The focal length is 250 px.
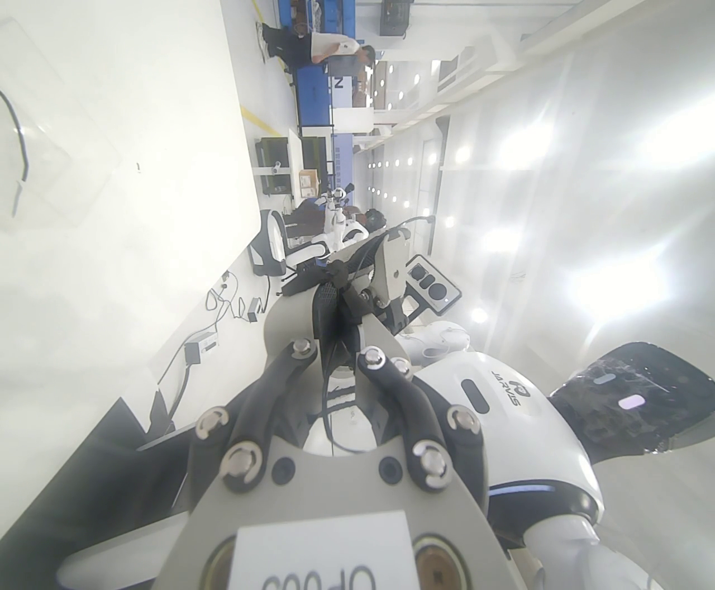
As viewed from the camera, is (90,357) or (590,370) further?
(590,370)

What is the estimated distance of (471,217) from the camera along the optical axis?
471.5cm

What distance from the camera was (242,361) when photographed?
7.643 feet

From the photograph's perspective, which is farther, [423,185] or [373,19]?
[423,185]

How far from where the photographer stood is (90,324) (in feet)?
0.787

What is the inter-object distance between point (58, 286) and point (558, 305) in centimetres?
429.2

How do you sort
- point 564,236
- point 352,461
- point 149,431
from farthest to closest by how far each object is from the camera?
point 564,236
point 149,431
point 352,461

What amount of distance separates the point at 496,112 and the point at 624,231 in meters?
2.918

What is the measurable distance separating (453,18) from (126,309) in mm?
6290

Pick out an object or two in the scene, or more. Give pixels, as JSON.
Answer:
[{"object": "thin black strand", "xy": [327, 385]}]

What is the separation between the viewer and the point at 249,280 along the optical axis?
2.673m

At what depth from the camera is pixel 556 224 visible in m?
3.363

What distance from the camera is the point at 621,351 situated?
51.3 centimetres

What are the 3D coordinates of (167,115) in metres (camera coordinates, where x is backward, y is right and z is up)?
(-0.376, -0.266, 0.268)

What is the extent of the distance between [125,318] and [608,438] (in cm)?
78.9

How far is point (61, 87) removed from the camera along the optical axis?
0.225 metres

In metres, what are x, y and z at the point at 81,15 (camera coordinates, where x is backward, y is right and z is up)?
(-0.248, -0.262, 0.276)

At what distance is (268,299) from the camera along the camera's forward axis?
3.191 metres
